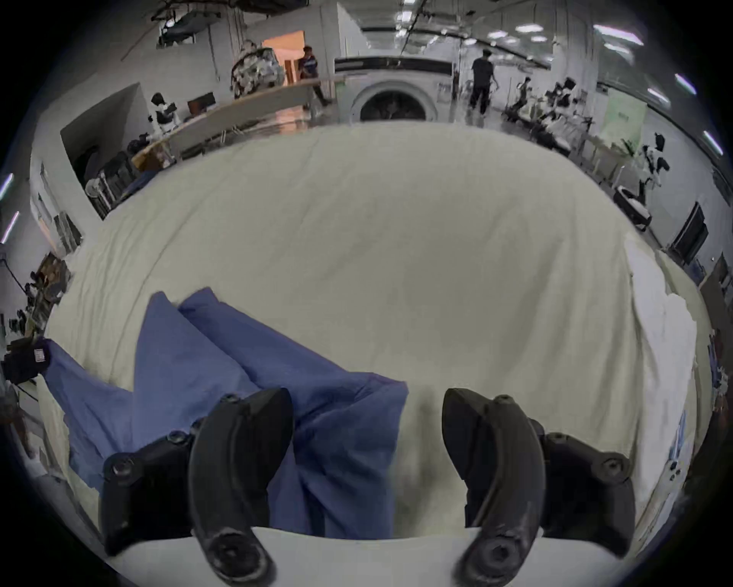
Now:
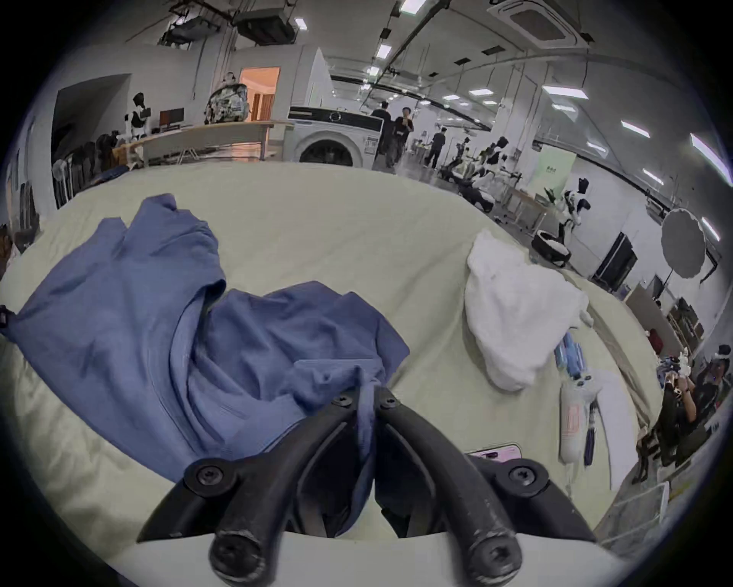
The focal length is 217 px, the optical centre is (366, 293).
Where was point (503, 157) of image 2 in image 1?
[574, 101]
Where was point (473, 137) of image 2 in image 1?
[531, 76]
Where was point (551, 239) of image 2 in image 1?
[633, 198]
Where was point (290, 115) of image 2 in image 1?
[337, 69]
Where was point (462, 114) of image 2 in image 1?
[512, 52]
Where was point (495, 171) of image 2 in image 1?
[567, 115]
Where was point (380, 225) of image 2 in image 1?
[547, 248]
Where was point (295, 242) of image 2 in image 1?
[449, 323]
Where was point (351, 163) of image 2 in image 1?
[423, 115]
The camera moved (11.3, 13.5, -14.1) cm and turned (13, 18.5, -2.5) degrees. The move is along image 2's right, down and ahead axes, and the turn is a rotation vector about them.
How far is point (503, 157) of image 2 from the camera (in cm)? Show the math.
Same point in image 1: (574, 101)
Lens distortion: too large to triangulate
Depth ≈ 291.2 cm
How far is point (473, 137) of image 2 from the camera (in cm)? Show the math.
Same point in image 1: (531, 76)
Lens distortion: too large to triangulate
Depth ≈ 501.9 cm
